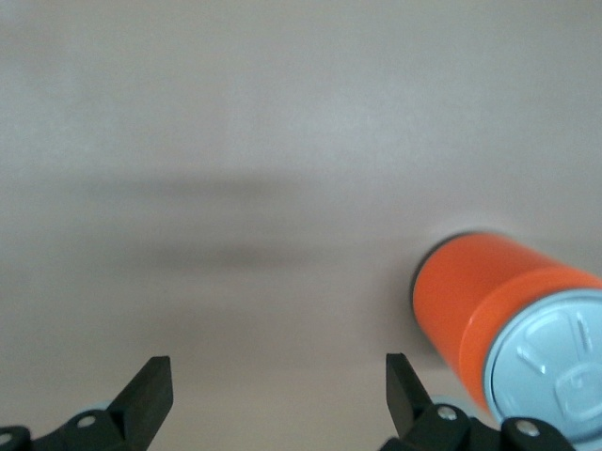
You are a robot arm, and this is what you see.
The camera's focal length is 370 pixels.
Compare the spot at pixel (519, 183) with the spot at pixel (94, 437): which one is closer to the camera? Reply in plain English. The spot at pixel (94, 437) is closest.
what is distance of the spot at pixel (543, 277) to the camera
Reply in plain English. Roughly 0.344 m.
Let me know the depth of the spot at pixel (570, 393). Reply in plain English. Looks like 0.335 m.
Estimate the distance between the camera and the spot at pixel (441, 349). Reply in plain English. Its depth is about 0.433 m.
